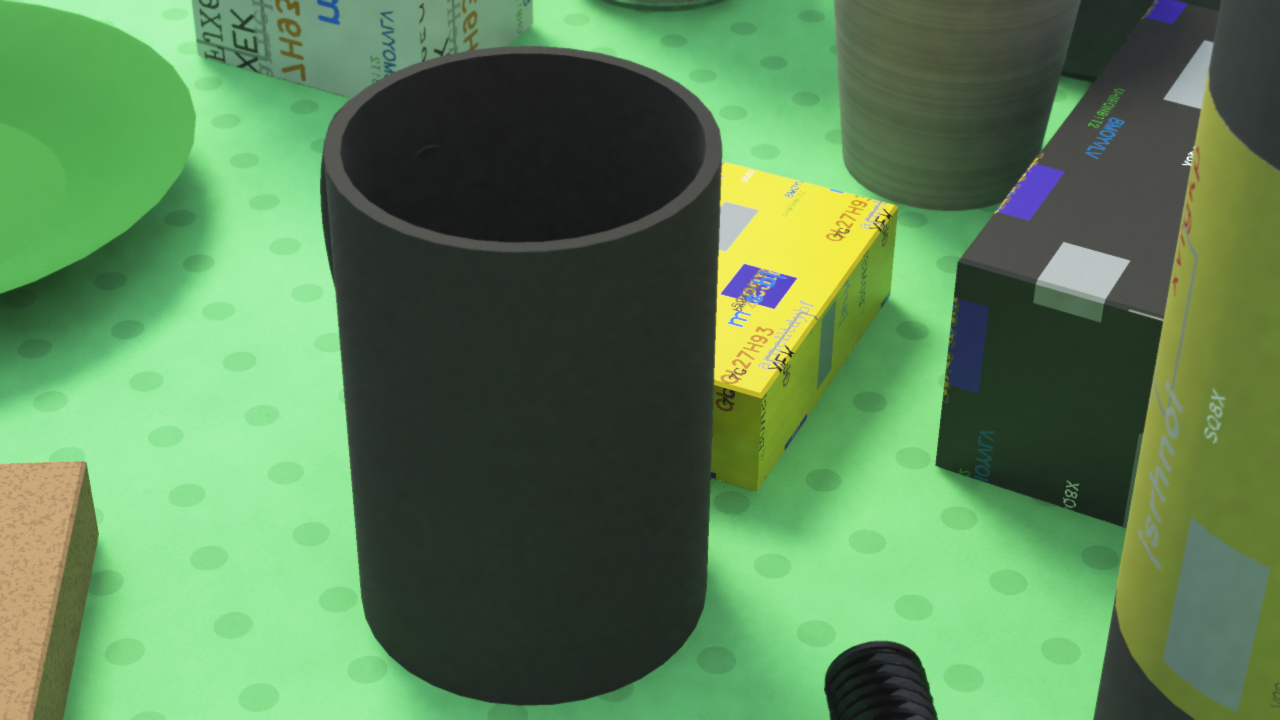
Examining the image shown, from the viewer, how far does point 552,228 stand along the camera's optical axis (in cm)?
47.6

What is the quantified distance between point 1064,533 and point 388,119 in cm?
17.6

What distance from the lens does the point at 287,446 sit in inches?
20.73

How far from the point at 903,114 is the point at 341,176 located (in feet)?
0.716

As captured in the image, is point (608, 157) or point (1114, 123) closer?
point (608, 157)

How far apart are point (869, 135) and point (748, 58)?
0.268 feet

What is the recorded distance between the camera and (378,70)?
0.643 metres

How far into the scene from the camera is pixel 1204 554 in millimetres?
385

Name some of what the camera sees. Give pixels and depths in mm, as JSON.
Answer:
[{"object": "mug", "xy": [527, 364], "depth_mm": 410}]

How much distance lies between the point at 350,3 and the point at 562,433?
0.823ft

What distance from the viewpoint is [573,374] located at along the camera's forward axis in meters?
0.413

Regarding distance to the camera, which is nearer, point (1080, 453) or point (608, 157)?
point (608, 157)

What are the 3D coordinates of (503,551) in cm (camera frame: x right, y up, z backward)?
(-2.6, -3.6, -43.6)

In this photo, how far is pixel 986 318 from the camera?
1.617 ft

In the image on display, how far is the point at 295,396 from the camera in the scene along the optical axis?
542 mm

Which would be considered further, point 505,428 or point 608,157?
point 608,157

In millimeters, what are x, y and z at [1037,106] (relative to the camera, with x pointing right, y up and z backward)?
(104, 66, -597)

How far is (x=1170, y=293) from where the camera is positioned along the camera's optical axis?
0.387 meters
